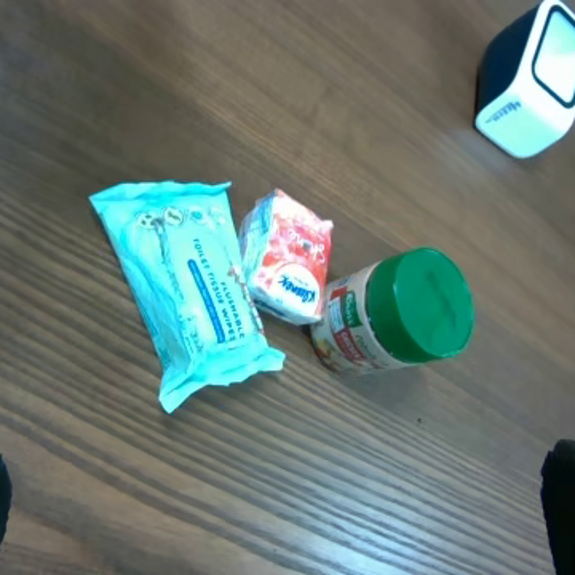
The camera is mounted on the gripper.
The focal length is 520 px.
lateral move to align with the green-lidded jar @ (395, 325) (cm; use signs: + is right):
+6.5
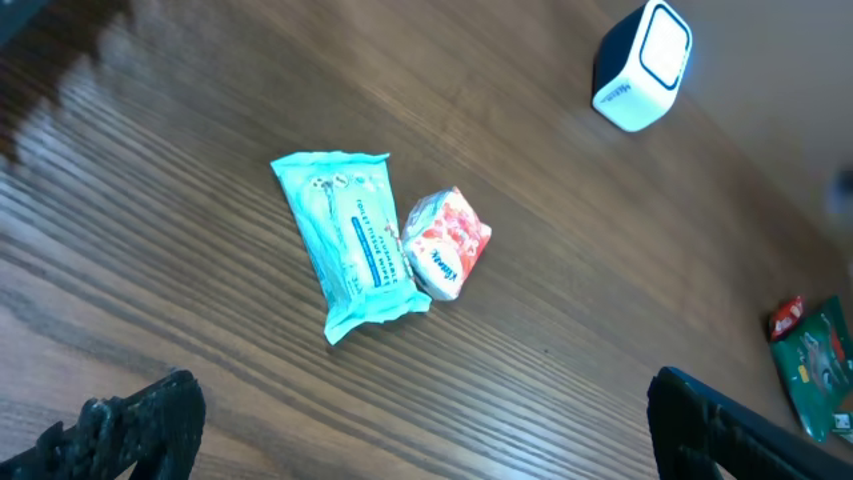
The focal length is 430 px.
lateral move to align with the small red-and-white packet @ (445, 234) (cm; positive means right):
+1.3
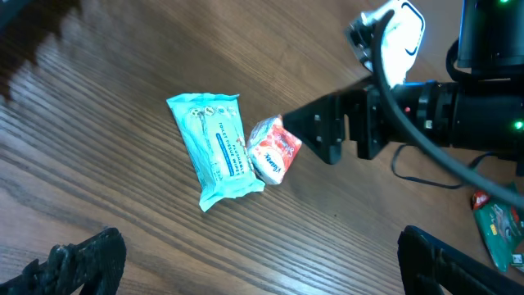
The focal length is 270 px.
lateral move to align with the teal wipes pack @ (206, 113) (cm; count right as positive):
-5.9
